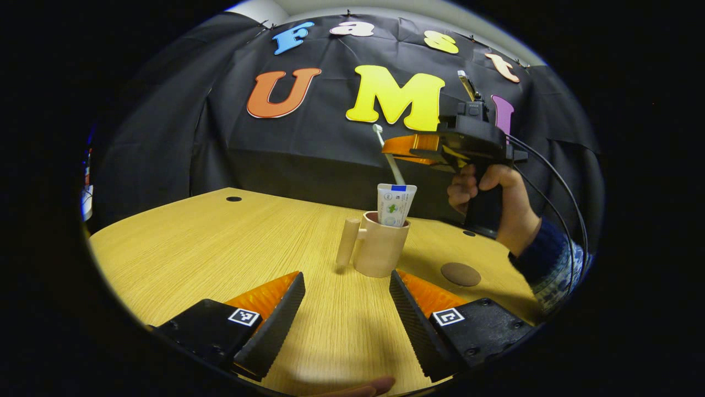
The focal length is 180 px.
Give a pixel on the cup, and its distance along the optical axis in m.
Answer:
(381, 248), 0.223 m

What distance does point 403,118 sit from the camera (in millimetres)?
477

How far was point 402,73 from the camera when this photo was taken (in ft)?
1.440

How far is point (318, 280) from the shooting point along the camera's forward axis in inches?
7.99

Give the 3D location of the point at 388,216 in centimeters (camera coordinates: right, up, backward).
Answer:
(4.6, -2.3, -21.3)

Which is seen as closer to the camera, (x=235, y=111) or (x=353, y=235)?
(x=353, y=235)

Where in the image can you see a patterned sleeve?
[556,265]

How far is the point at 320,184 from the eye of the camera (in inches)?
21.56

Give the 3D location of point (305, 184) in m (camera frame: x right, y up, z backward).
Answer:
(-0.150, 0.057, -0.550)

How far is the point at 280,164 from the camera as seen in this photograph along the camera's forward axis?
1.730ft

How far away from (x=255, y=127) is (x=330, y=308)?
64.1 cm

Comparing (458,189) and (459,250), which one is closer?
(458,189)

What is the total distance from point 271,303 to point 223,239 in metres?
0.225

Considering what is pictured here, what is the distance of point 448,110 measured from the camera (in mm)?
455

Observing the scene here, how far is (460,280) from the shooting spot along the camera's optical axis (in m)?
0.232

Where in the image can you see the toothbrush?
(397,173)

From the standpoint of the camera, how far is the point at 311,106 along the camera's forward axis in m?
0.494

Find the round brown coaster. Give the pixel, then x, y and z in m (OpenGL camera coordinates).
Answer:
[460, 274], at (0.204, -0.157, -0.253)

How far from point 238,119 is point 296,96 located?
251 mm

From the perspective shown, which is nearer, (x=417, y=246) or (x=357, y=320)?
(x=357, y=320)

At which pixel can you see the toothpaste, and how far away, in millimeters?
(396, 204), 203 millimeters

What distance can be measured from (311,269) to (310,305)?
0.074 metres
